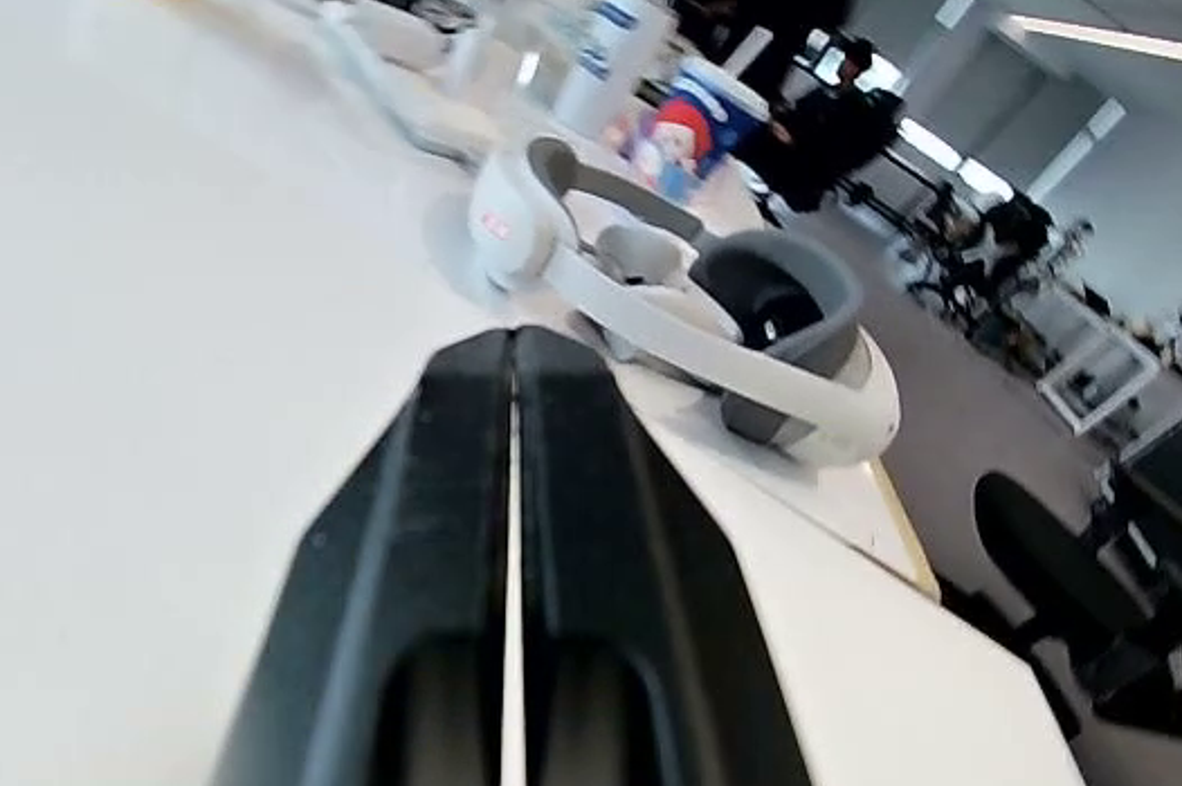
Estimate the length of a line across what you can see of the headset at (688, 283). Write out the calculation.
Actual size ≈ 28.1 cm
Endpoints: (490, 160), (898, 414)
Apparent size = sqrt((898 - 490)^2 + (414 - 160)^2) = 481 px
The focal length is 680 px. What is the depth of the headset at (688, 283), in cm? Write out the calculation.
Depth = focal length * actual size / apparent size = 680 * 28.1 / 481 = 39.7 cm
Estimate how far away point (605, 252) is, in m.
0.489
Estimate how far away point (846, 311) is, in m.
0.390
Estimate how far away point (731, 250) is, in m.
0.507
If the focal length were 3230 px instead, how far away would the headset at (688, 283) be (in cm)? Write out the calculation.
Depth = focal length * actual size / apparent size = 3230 * 28.1 / 481 = 188.7 cm
